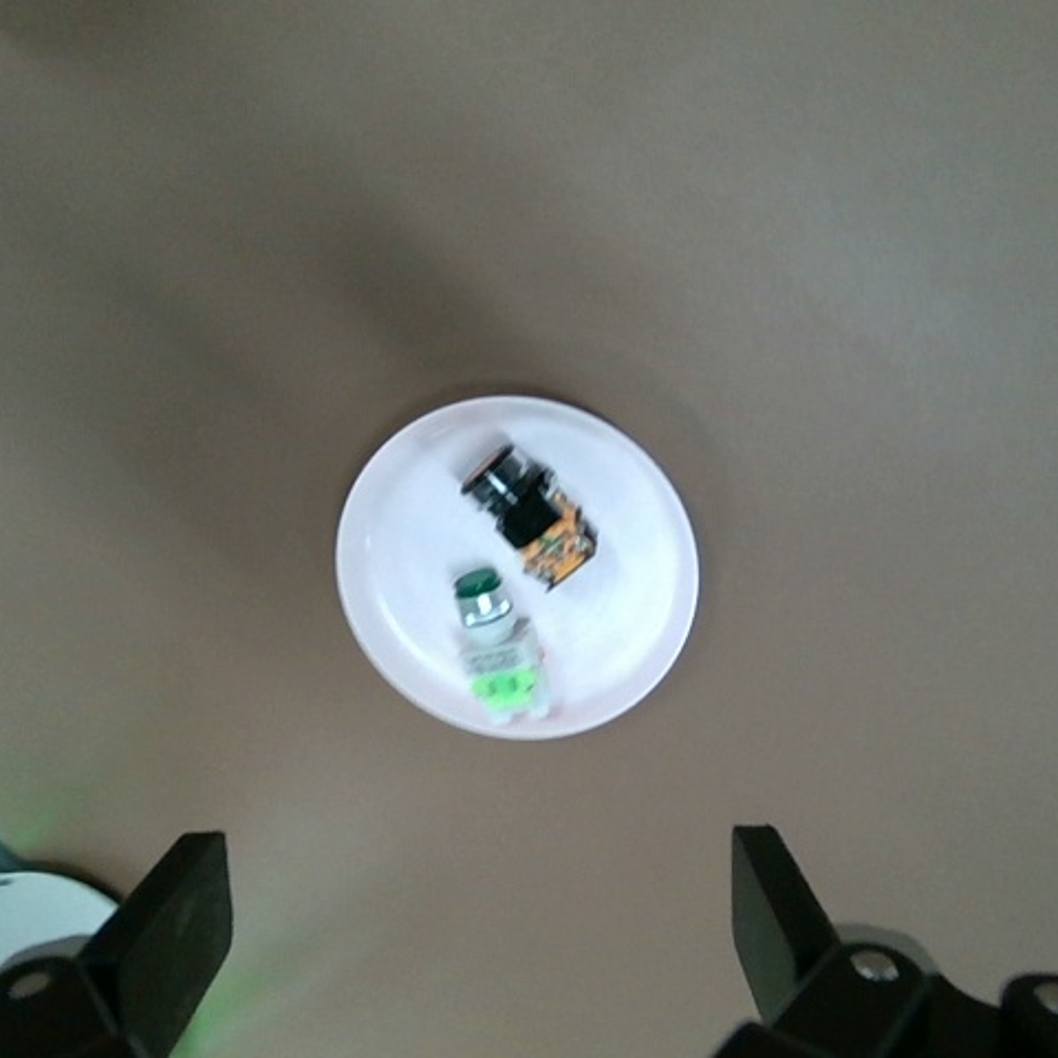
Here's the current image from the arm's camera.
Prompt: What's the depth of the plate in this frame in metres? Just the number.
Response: 0.437

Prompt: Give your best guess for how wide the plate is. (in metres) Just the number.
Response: 0.181

